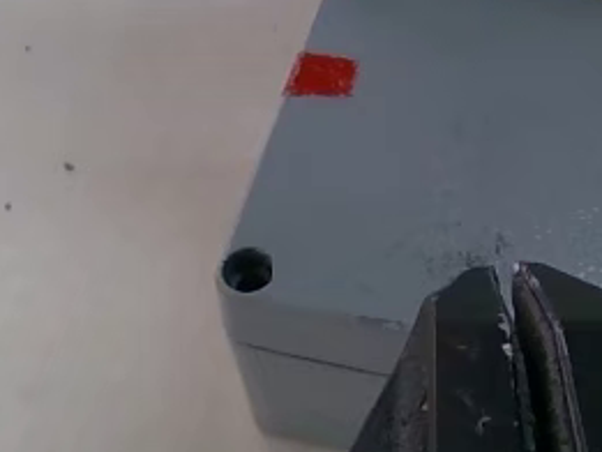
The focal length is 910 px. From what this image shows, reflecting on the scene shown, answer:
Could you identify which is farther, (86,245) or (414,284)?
(86,245)

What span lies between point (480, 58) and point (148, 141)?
9.2 cm

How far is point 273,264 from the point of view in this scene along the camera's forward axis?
0.433ft

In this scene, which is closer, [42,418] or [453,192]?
[453,192]

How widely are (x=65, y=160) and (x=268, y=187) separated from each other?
89mm

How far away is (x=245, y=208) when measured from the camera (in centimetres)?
13.6

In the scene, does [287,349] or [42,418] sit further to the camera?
[42,418]

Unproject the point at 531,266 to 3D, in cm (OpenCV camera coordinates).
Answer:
(2.4, 0.4, 9.1)

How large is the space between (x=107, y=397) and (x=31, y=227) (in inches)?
1.75

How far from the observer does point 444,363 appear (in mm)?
73

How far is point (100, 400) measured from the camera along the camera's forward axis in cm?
17.9

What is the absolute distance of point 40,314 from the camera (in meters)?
0.19

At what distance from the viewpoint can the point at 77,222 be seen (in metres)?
0.20

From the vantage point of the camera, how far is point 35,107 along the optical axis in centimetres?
22.1

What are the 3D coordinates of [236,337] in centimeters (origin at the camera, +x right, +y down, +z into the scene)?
(-1.0, 1.7, 14.3)

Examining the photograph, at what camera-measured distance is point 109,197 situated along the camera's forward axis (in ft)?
0.68

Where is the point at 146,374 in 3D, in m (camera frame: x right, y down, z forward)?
(-0.029, 0.029, 0.182)

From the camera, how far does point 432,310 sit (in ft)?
0.27

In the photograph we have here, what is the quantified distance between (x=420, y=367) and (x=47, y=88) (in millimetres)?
171

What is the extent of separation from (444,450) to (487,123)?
8.6 cm
